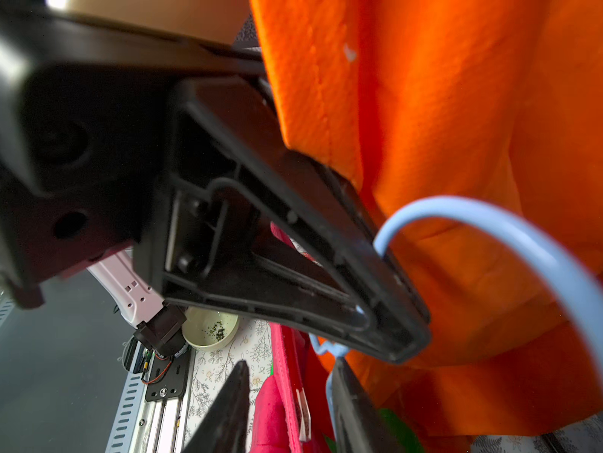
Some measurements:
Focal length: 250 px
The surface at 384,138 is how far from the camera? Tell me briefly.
The surface at 384,138 appears at a camera distance of 0.073m.
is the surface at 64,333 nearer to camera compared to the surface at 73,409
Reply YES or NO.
NO.
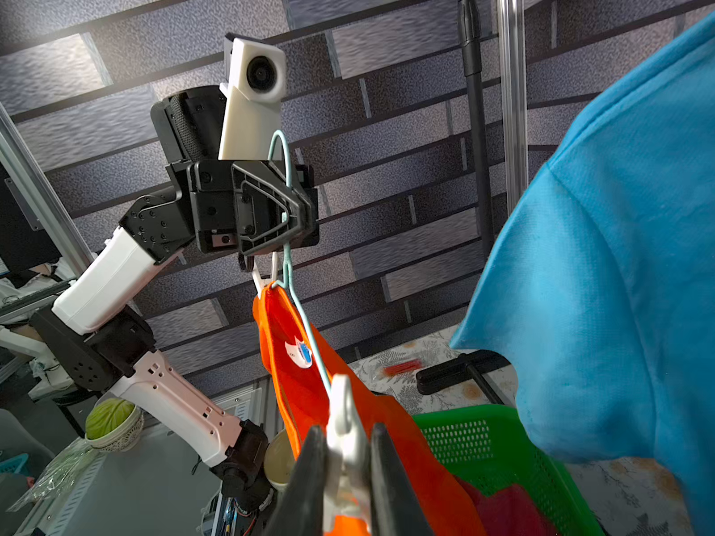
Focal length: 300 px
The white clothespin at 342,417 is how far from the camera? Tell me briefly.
The white clothespin at 342,417 appears at a camera distance of 0.086m.
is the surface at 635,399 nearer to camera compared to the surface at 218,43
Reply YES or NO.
YES.
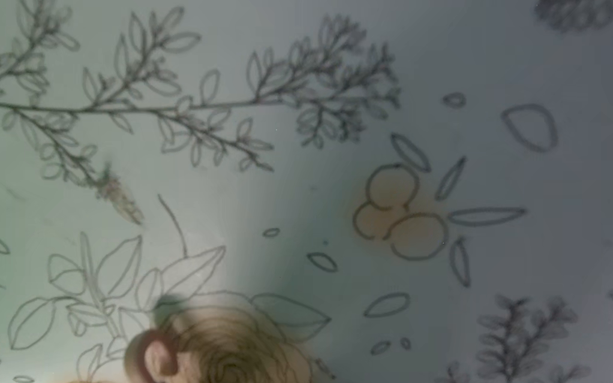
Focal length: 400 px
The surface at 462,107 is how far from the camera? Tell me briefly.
The surface at 462,107 appears at a camera distance of 0.067m.
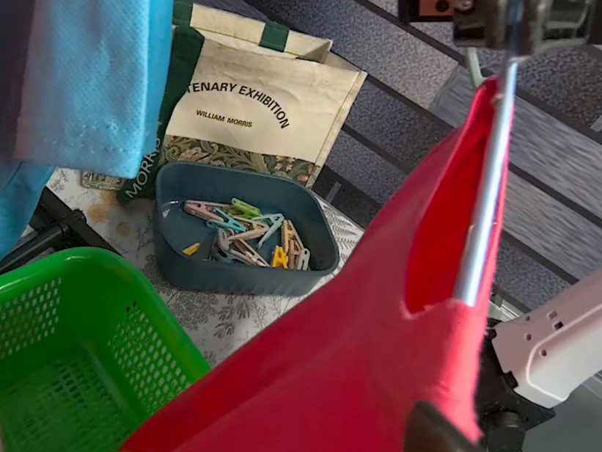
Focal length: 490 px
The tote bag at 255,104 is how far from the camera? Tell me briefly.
The tote bag at 255,104 appears at a camera distance of 0.629m.
